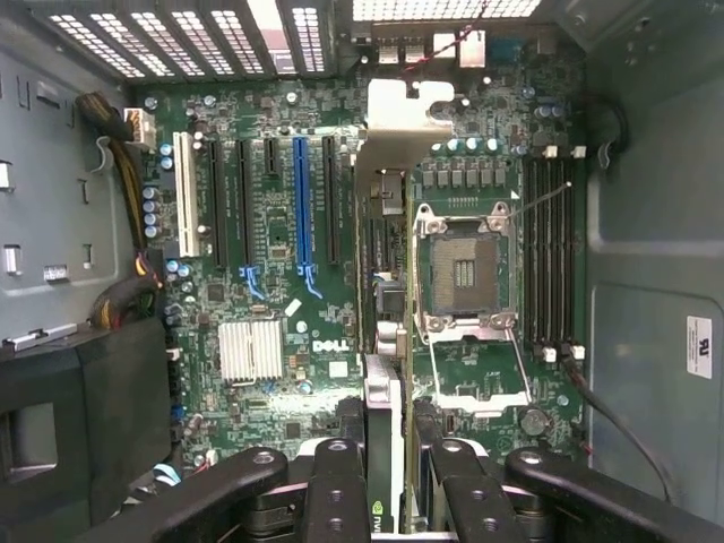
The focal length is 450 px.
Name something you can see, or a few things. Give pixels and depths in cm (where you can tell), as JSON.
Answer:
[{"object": "gpu", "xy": [384, 226]}, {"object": "open CPU socket", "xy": [464, 273], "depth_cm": 32.6}]

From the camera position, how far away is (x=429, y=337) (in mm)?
316

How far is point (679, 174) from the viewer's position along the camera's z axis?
0.238 m

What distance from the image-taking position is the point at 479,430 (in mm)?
336

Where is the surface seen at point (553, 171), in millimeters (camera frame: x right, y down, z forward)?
(140, -77, 321)

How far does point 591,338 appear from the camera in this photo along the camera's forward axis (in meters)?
0.327

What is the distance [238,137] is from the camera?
0.317 metres

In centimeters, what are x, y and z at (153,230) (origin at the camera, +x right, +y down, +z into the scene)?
(-14.7, -3.3, 31.4)

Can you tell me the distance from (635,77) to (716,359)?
0.171m

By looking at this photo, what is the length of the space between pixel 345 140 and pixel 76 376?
8.63 inches

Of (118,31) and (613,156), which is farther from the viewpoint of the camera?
(613,156)

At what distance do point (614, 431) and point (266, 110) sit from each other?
0.330 meters

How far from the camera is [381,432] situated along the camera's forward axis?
136mm

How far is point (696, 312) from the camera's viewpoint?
0.227 meters

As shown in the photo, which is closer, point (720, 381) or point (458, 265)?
point (720, 381)

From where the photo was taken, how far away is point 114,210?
0.294 m

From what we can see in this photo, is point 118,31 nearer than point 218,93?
Yes

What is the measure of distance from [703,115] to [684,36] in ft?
0.147
